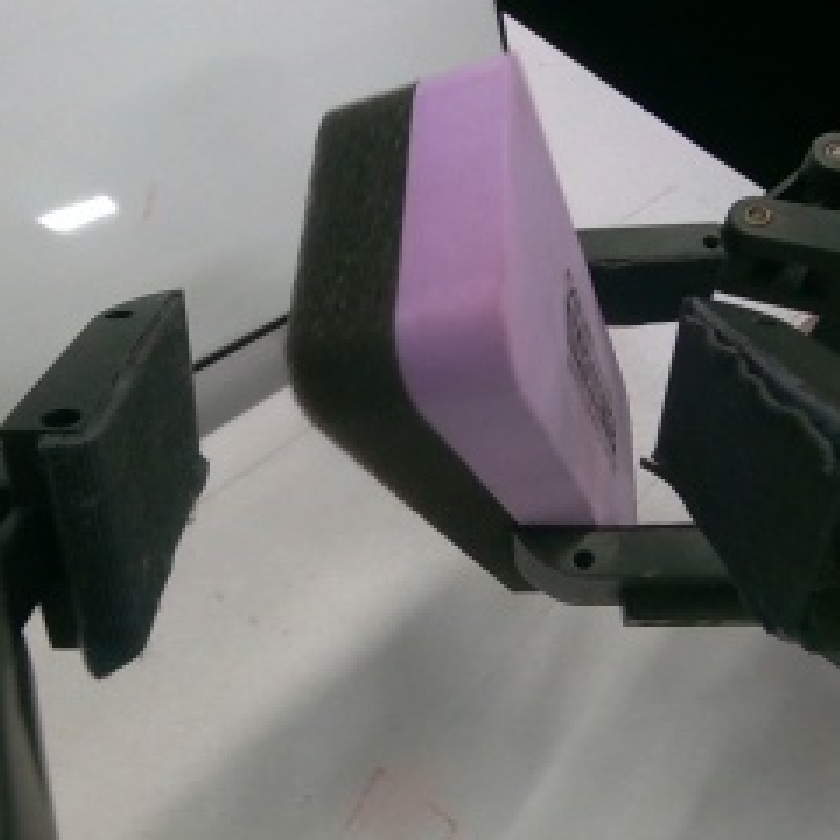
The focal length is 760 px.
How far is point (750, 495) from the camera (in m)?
0.09
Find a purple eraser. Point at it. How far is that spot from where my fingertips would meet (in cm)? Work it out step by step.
Where the fingertips would meet: pixel (418, 387), depth ~ 10.8 cm
Purple eraser: pixel (512, 376), depth ~ 8.3 cm
Forward = object depth - fingertip depth = 8.3 - 10.8 = -2.5 cm
Right of the fingertips ~ 0.9 cm
Down from the fingertips ~ 0.0 cm
Straight-line distance = sqrt(forward**2 + right**2 + down**2) = sqrt((-2.5)**2 + 0.9**2 + 0.0**2) = 2.7 cm
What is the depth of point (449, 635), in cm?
21.7
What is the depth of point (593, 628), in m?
0.23
